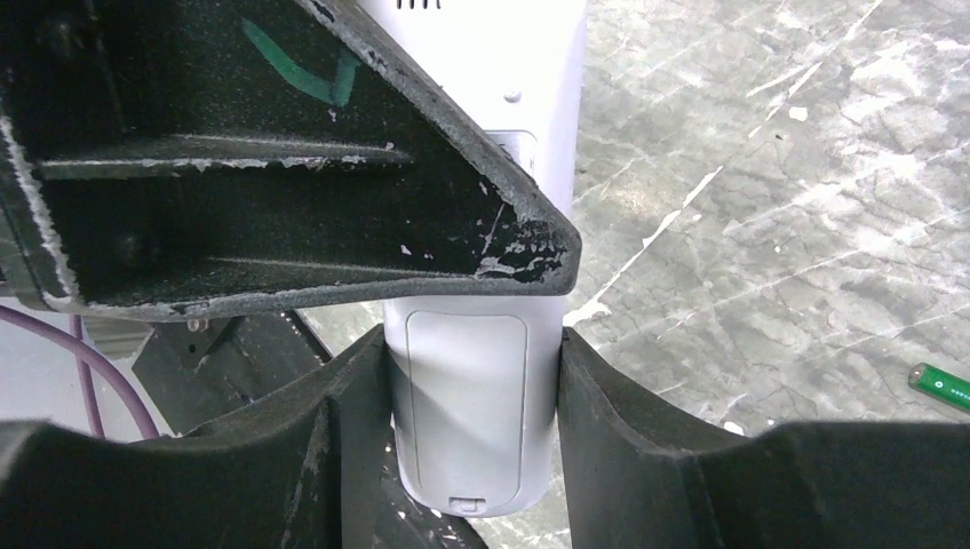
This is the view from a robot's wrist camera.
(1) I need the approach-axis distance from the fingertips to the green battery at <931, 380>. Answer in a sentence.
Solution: The forward distance from the fingertips along the gripper's axis to the green battery at <931, 380> is 0.8cm.
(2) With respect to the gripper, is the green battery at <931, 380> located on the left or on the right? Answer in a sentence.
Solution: Horizontally, the green battery at <931, 380> is offset from the gripper to the right.
